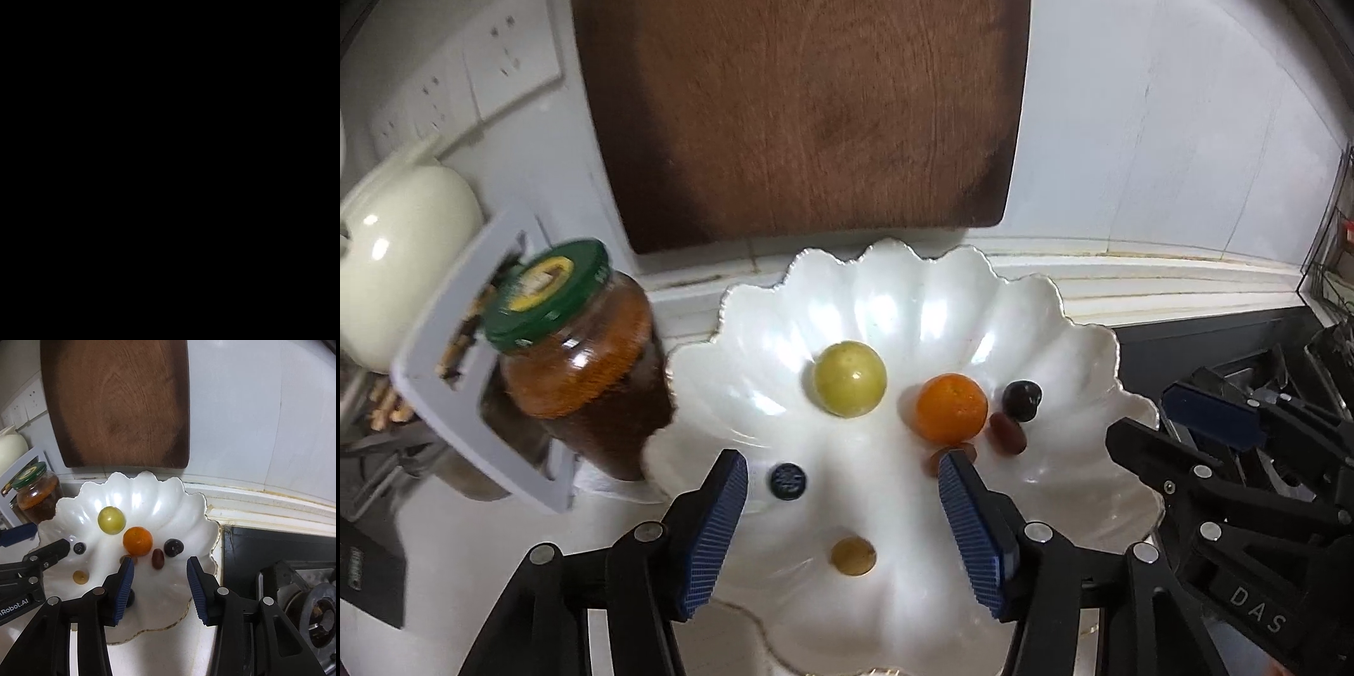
How far from the camera would you say the white scalloped porcelain dish located at x=199, y=505 is? Use centimeters.

About 23.8 centimetres from the camera.

the depth at pixel x=179, y=518? Use centimeters.

Looks like 26.8 centimetres.

Estimate how far from the lens pixel x=291, y=490 is. Use centimeters.

Looks like 25.9 centimetres.

Which lies at a shorter distance from the camera: pixel x=111, y=431 or pixel x=125, y=584?

It's pixel x=125, y=584.

Say whether pixel x=144, y=517 sits closer to the lens than pixel x=163, y=622 does. Answer yes or no.

No

